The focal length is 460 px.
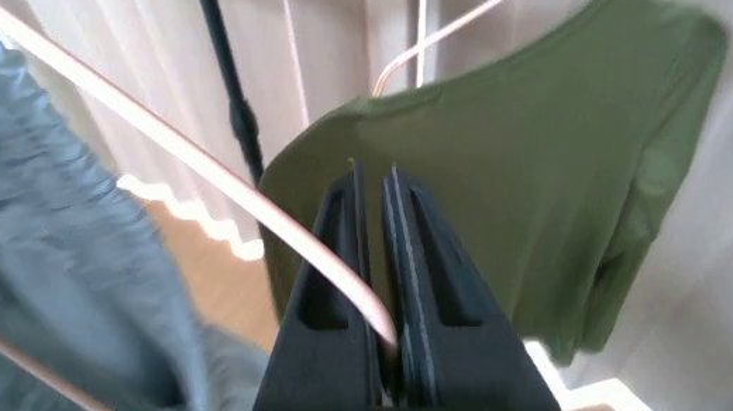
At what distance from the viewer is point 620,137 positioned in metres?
0.426

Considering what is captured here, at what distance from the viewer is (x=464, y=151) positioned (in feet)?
1.215

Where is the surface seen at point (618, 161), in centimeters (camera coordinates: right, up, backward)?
(23.7, 4.2, -44.4)

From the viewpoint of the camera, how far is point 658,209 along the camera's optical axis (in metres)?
0.483

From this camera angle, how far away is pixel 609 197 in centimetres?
47.5

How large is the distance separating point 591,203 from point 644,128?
0.089m

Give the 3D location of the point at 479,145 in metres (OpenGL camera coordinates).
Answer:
(0.090, 0.048, -0.374)

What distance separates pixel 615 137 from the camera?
0.424 metres

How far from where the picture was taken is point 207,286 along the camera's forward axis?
1.282 meters

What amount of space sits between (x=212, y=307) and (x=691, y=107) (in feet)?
3.804

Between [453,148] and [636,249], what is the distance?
1.026 ft

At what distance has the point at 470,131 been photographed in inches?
14.29

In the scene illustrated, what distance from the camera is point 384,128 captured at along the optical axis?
34.1 centimetres

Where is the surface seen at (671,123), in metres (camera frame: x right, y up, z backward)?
(0.276, 0.075, -0.429)

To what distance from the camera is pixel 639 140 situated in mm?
434
